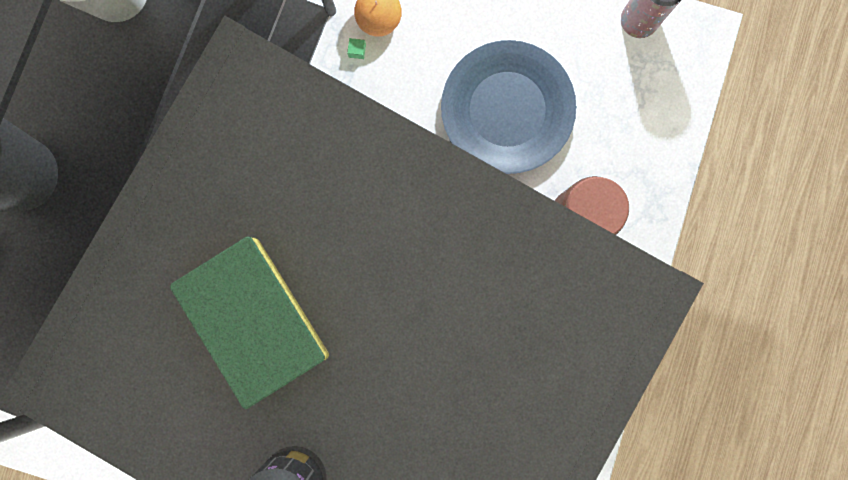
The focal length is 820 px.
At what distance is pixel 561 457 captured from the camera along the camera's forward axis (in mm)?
569

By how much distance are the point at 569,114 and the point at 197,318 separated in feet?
2.215

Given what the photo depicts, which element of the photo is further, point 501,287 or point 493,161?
point 493,161

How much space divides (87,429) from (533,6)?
80.1 centimetres

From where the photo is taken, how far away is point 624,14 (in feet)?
3.561

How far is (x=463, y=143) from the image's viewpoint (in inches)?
42.90

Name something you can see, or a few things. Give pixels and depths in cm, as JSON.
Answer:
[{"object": "plate", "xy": [509, 105], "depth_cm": 110.4}, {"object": "block", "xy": [356, 48], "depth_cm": 109.4}]

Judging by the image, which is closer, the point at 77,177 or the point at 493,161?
the point at 77,177

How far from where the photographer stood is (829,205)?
5.960 feet

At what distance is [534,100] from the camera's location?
1104 mm

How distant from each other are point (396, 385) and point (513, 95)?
2.048 ft

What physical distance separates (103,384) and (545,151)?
26.66 inches

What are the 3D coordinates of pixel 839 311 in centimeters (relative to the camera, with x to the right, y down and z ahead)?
(91.0, 15.7, 180.3)

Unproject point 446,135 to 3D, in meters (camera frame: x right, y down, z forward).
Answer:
(0.030, -0.141, 1.107)

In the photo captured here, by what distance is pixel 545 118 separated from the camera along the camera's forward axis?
1102mm

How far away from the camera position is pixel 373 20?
3.488ft

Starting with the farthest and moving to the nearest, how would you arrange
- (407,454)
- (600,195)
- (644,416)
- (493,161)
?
(644,416) → (493,161) → (600,195) → (407,454)

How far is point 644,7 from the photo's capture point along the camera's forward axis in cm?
101.1
